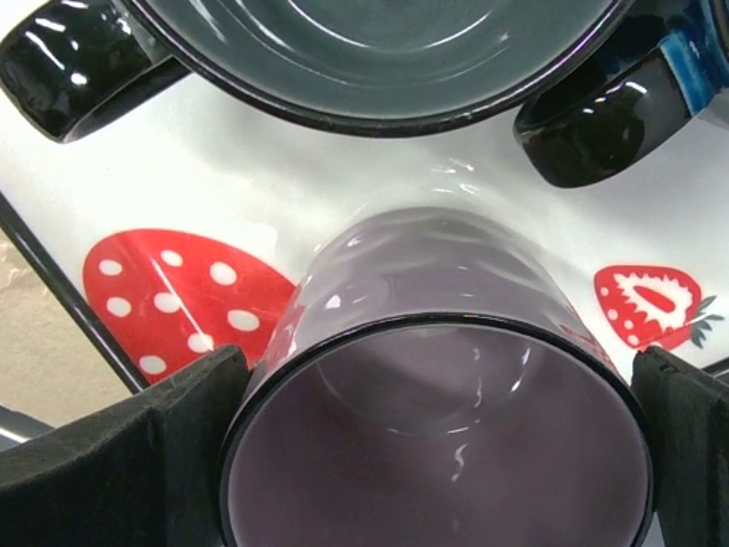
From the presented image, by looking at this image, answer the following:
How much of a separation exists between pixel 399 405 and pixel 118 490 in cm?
8.7

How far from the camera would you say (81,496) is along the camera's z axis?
0.085m

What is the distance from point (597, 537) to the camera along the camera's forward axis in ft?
0.402

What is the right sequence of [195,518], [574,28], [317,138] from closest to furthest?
[574,28] → [195,518] → [317,138]

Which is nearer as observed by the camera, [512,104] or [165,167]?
[512,104]

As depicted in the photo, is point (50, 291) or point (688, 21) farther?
point (50, 291)

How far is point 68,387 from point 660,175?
0.205m

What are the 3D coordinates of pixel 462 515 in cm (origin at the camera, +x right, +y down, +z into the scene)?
(2.4, 5.8, 14.8)

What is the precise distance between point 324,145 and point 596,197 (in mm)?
83

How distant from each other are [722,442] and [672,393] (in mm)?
23

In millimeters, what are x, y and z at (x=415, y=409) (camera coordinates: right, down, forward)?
(14, 36, 169)

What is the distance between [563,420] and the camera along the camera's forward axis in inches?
5.70

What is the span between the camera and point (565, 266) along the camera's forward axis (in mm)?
198

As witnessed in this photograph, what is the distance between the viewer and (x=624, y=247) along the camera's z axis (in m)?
0.194

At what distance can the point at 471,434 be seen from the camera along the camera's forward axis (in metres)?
0.166

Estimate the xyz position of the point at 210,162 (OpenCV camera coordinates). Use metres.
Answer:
(-0.043, -0.032, 0.192)

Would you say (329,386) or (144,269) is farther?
(144,269)

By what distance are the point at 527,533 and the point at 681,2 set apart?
0.363 ft

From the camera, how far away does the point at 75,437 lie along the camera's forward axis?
97 millimetres

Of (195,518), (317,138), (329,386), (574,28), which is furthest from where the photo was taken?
(317,138)

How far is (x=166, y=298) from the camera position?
0.207m

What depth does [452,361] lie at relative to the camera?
0.166 metres

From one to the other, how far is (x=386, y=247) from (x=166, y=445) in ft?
0.248
